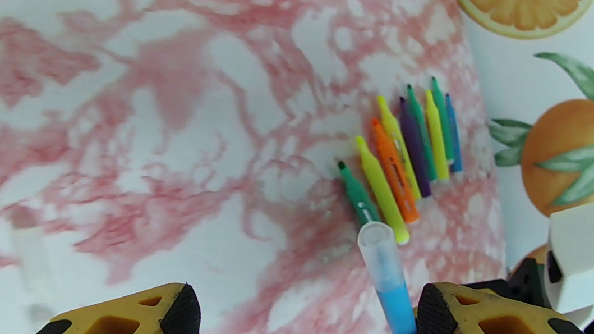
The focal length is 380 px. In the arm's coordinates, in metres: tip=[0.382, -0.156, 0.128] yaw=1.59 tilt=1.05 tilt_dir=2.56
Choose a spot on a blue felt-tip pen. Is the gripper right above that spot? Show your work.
Blue felt-tip pen: pixel (377, 241)
Spot straight below the gripper: (123, 258)
Offset right in the picture ≈ 0.069 m
Offset up in the picture ≈ 0.013 m
Picture right, in the arm's axes = (cos(yaw), sin(yaw)) = (cos(1.59), sin(1.59)) = (-0.019, 1.000)
Picture up, in the arm's axes = (-sin(yaw), cos(yaw)) = (-1.000, -0.019)
Move = offset right × picture right + offset up × picture up = 0.069 × (-0.019, 1.000) + 0.013 × (-1.000, -0.019) = (-0.014, 0.069) m
Target = tip + move = (0.382, -0.156) + (-0.014, 0.069) = (0.368, -0.087) m
Length of the move = √((-0.014)² + 0.069²) = 0.070 m
Lined up (within 0.02 m)? 0.070 ≥ 0.02, so no
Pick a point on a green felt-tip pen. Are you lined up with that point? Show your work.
Green felt-tip pen: pixel (357, 193)
Spot straight below the gripper: (123, 258)
Offset right in the picture ≈ 0.192 m
Offset up in the picture ≈ 0.052 m
Picture right, in the arm's axes = (cos(yaw), sin(yaw)) = (cos(1.59), sin(1.59)) = (-0.019, 1.000)
Picture up, in the arm's axes = (-sin(yaw), cos(yaw)) = (-1.000, -0.019)
Move = offset right × picture right + offset up × picture up = 0.192 × (-0.019, 1.000) + 0.052 × (-1.000, -0.019) = (-0.056, 0.191) m
Target = tip + move = (0.382, -0.156) + (-0.056, 0.191) = (0.326, 0.035) m
Length of the move = √((-0.056)² + 0.191²) = 0.199 m
Lined up (within 0.02 m)? 0.199 ≥ 0.02, so no
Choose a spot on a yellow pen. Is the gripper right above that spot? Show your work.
Yellow pen: pixel (369, 164)
Spot straight below the gripper: (123, 258)
Offset right in the picture ≈ 0.214 m
Offset up in the picture ≈ 0.081 m
Picture right, in the arm's axes = (cos(yaw), sin(yaw)) = (cos(1.59), sin(1.59)) = (-0.019, 1.000)
Picture up, in the arm's axes = (-sin(yaw), cos(yaw)) = (-1.000, -0.019)
Move = offset right × picture right + offset up × picture up = 0.214 × (-0.019, 1.000) + 0.081 × (-1.000, -0.019) = (-0.085, 0.212) m
Target = tip + move = (0.382, -0.156) + (-0.085, 0.212) = (0.297, 0.056) m
Length of the move = √((-0.085)² + 0.212²) = 0.228 m
Lined up (within 0.02 m)? 0.228 ≥ 0.02, so no
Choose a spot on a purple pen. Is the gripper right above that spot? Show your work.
Purple pen: pixel (409, 128)
Spot straight below the gripper: (123, 258)
Offset right in the picture ≈ 0.299 m
Offset up in the picture ≈ 0.132 m
Picture right, in the arm's axes = (cos(yaw), sin(yaw)) = (cos(1.59), sin(1.59)) = (-0.019, 1.000)
Picture up, in the arm's axes = (-sin(yaw), cos(yaw)) = (-1.000, -0.019)
Move = offset right × picture right + offset up × picture up = 0.299 × (-0.019, 1.000) + 0.132 × (-1.000, -0.019) = (-0.138, 0.296) m
Target = tip + move = (0.382, -0.156) + (-0.138, 0.296) = (0.244, 0.140) m
Length of the move = √((-0.138)² + 0.296²) = 0.327 m
Lined up (within 0.02 m)? 0.327 ≥ 0.02, so no
